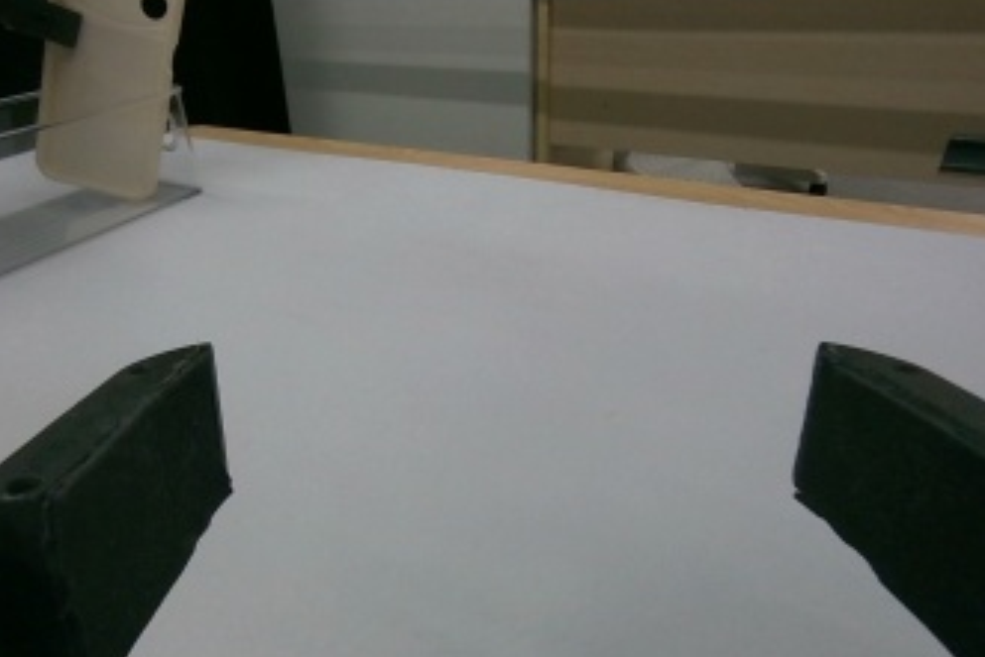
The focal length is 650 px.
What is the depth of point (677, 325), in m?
0.285
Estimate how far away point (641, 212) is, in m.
0.393
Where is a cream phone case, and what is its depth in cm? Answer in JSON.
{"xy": [105, 78], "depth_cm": 43.0}
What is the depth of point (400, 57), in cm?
159.4
